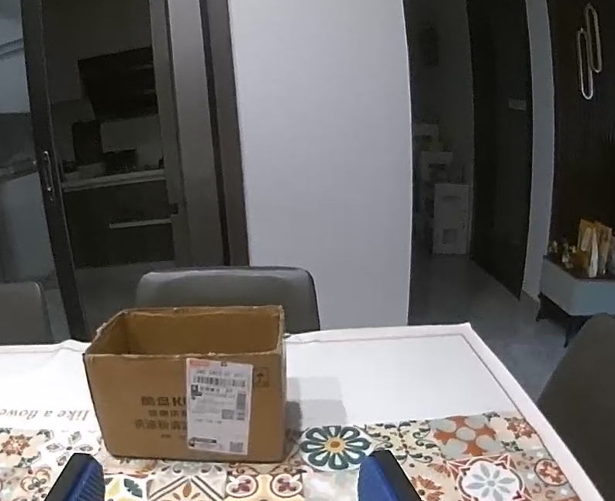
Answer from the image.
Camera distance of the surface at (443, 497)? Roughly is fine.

Approximately 18in

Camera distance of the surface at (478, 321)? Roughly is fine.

Approximately 104in

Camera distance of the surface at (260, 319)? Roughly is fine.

Approximately 25in

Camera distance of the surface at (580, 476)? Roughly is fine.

Approximately 19in

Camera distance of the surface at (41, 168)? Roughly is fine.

Approximately 63in

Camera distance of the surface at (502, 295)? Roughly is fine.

Approximately 118in

